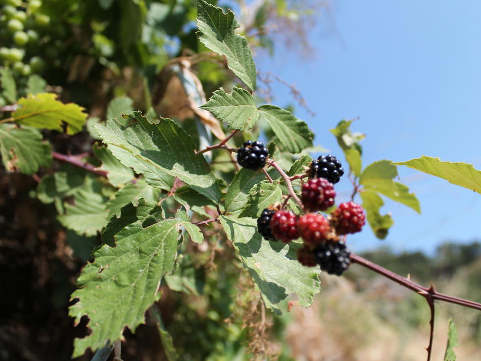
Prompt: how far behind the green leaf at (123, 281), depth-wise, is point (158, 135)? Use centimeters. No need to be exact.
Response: 3

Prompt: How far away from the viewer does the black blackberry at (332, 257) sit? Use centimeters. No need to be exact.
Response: 17

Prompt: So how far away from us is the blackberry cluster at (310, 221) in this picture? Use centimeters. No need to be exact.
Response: 17

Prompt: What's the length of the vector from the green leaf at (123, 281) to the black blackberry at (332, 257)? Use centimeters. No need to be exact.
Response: 8

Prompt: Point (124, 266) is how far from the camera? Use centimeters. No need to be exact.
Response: 19

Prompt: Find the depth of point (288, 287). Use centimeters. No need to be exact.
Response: 20

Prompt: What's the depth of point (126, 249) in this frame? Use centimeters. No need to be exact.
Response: 19

